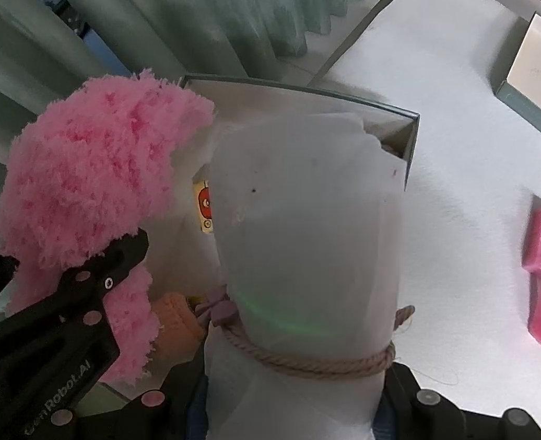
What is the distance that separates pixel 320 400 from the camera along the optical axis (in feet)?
0.255

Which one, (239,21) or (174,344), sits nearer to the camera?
(174,344)

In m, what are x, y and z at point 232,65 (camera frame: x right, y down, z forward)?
(-0.109, -0.434, 0.832)

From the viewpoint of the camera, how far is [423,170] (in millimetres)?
303

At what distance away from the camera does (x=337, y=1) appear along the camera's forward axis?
1.008m

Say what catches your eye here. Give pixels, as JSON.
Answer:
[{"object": "open box", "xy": [406, 144]}]

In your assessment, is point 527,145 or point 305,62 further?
point 305,62

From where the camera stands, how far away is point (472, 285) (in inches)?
10.48

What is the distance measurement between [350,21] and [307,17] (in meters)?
0.201

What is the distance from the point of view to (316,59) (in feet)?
3.447

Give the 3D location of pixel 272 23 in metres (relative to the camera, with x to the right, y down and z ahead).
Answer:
(-0.001, -0.627, 0.895)

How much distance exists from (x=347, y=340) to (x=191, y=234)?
277 mm

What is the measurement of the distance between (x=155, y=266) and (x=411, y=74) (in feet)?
1.175

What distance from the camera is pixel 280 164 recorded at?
0.083 meters

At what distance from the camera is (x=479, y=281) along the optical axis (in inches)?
10.45

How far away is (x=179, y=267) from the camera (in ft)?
1.082

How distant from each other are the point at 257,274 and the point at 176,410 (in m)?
0.043

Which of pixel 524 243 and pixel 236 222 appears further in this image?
pixel 524 243
